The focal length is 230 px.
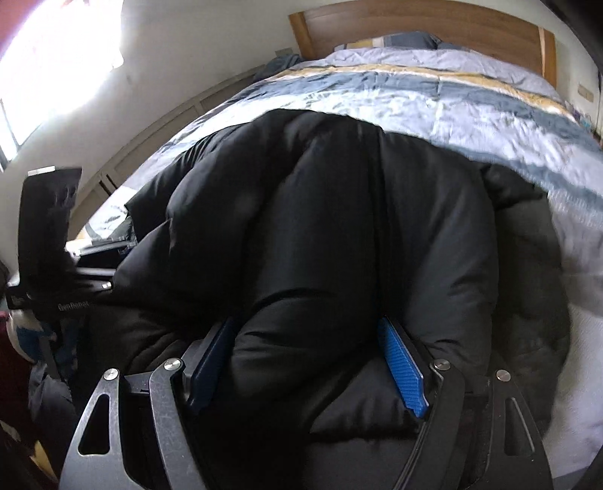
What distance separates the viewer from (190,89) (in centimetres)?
113.6

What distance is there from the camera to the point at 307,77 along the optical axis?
0.867m

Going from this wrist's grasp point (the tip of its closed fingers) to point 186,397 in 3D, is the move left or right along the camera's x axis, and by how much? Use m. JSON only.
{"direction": "left", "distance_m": 0.041}

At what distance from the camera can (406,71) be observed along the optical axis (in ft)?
2.309

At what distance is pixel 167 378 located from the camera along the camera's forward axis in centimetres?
6.1

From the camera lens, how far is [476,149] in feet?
0.901

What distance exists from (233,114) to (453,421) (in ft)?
3.061

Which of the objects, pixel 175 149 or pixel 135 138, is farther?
pixel 135 138

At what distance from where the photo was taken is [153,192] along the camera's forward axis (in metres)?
0.180

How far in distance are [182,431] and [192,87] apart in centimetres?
179.6

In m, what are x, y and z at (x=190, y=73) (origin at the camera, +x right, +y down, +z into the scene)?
(-0.793, -1.240, 1.055)

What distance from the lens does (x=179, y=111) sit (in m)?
1.158

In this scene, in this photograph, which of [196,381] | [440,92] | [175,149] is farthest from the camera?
[175,149]

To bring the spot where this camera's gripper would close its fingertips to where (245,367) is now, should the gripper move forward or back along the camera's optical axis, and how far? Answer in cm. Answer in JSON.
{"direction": "back", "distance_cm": 4.4}

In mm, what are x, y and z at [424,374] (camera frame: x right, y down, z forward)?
(41, 41, 66)

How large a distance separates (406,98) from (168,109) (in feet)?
4.648

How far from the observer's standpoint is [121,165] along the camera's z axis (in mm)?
967

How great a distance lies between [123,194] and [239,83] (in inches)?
58.63

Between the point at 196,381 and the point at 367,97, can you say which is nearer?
the point at 196,381

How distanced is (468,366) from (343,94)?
719mm

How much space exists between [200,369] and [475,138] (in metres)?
0.476

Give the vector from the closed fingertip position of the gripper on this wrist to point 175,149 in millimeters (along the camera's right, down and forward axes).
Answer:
(-466, -416, 532)

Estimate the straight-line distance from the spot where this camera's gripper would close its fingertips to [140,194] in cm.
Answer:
19.9

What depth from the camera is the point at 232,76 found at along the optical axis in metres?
1.351

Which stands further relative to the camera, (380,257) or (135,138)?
(135,138)

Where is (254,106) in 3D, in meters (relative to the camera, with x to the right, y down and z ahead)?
(-0.189, -0.543, 0.699)

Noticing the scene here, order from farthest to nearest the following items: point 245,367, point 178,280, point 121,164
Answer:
1. point 121,164
2. point 178,280
3. point 245,367
